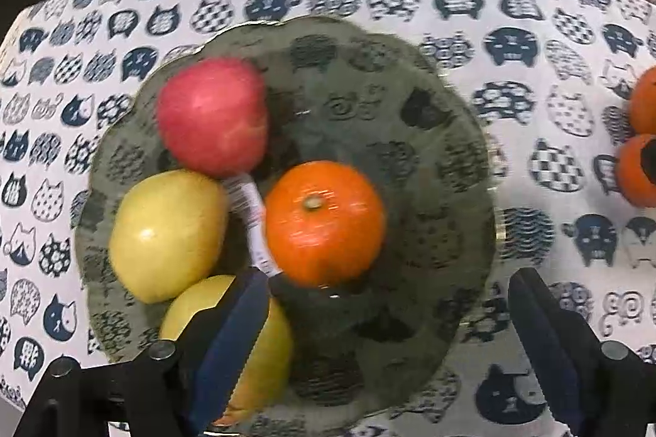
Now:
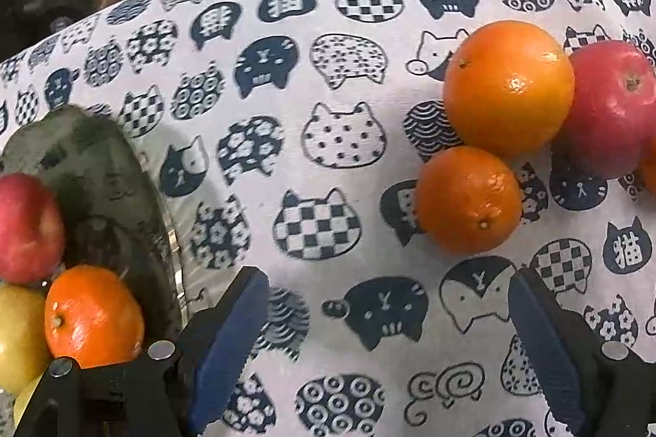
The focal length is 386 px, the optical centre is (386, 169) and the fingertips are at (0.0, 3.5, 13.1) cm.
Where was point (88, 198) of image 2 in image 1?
[300, 112]
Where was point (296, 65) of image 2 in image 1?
[538, 54]
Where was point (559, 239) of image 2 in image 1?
out of view
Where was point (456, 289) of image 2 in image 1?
[631, 236]
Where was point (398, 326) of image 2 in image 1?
[602, 253]
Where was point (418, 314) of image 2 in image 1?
[611, 247]
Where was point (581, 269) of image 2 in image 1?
out of view
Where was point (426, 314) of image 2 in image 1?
[615, 249]
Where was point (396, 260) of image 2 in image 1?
[602, 205]
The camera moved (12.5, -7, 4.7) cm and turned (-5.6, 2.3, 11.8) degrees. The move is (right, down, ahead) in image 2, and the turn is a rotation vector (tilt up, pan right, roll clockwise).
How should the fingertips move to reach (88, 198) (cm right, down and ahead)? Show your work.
Same point in image 1: (300, 112)
Lens distortion: too large to triangulate
Depth ≈ 20.7 cm
Right of the camera ≈ -20.4 cm
Down from the camera ≈ 2.0 cm
From the fingertips = (right, down, depth) - fingertips = (-20.4, 2.0, 20.7) - (0.0, 3.5, 13.1) = (-20.4, -1.5, 7.6) cm
Between the fingers? no
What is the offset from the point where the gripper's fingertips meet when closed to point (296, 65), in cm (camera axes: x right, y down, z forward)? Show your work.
Same point in image 1: (538, 54)
Lens distortion: too large to triangulate
Depth ≈ 20.1 cm
Right of the camera ≈ -4.9 cm
Down from the camera ≈ -5.6 cm
From the fingertips = (right, down, depth) - fingertips = (-4.9, -5.6, 20.1) - (0.0, 3.5, 13.1) = (-4.9, -9.1, 7.0) cm
Between the fingers? no
